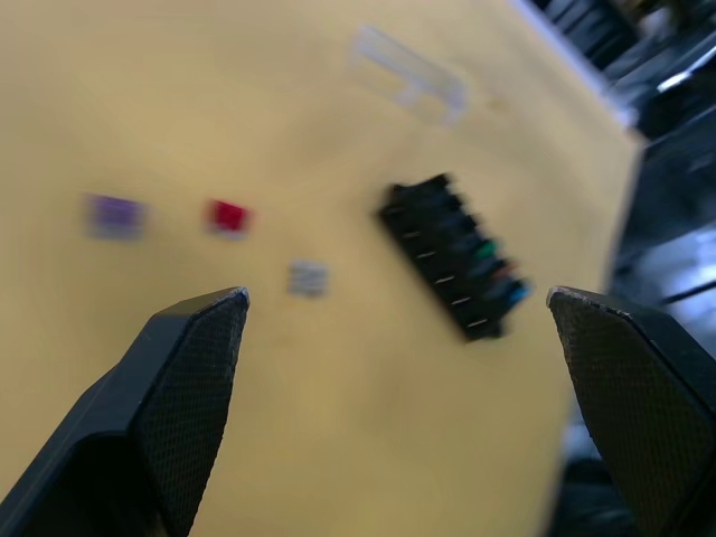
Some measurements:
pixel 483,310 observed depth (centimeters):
24.2
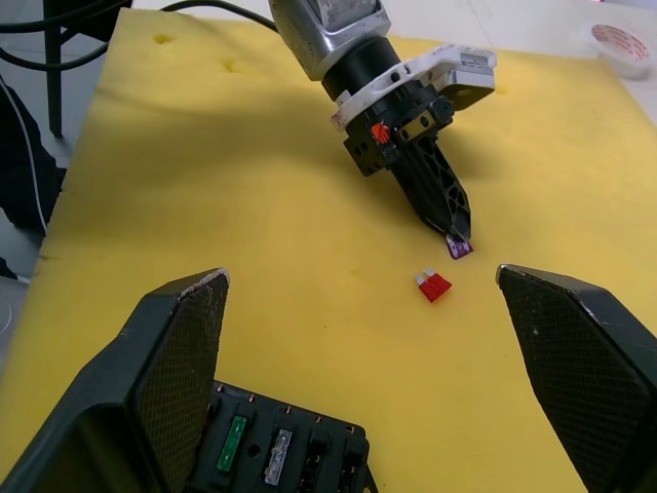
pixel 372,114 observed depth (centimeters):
25.0
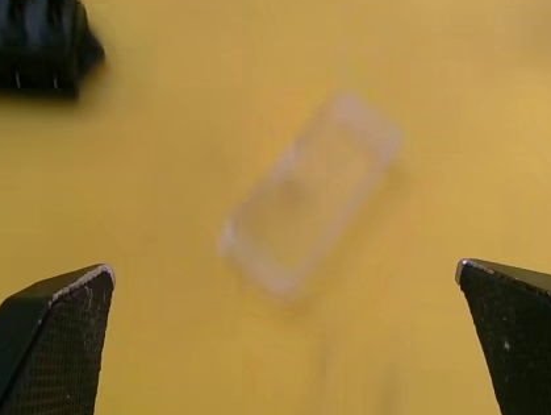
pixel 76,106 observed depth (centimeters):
22.8
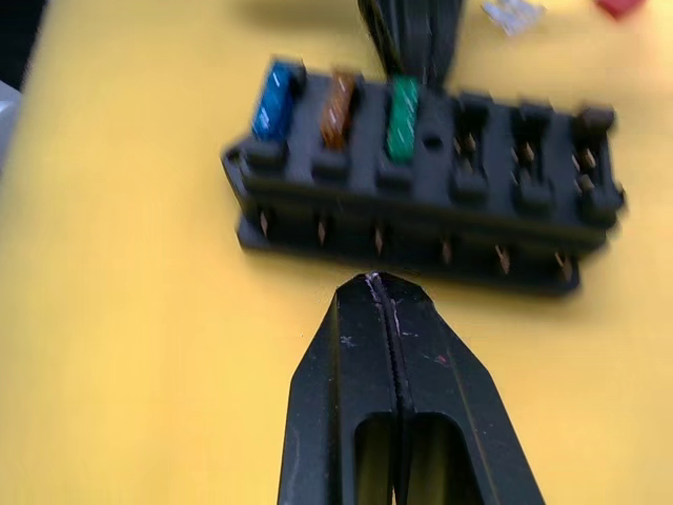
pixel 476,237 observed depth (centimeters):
10.1
